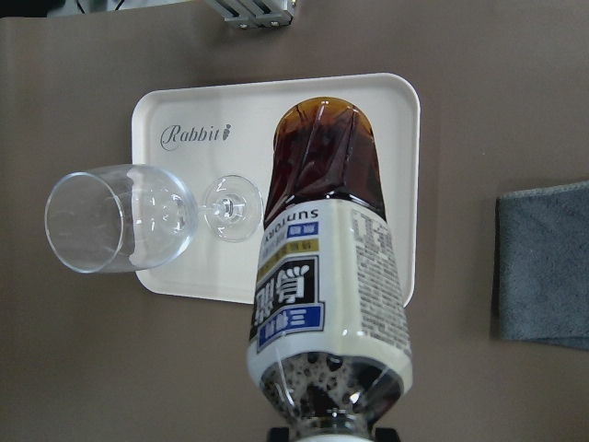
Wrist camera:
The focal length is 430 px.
[request] Find out if point (x=56, y=349) is farther than 40 centimetres from the camera
a) No
b) Yes
[reply] b) Yes
[request] Depth estimate for point (x=188, y=407), please.
a) 105.3 centimetres
b) 228.4 centimetres
c) 22.4 centimetres
d) 48.5 centimetres
[reply] d) 48.5 centimetres
[request] distance camera point (x=91, y=352)
a) 53.0 centimetres
b) 26.3 centimetres
c) 13.1 centimetres
d) 6.5 centimetres
[reply] a) 53.0 centimetres
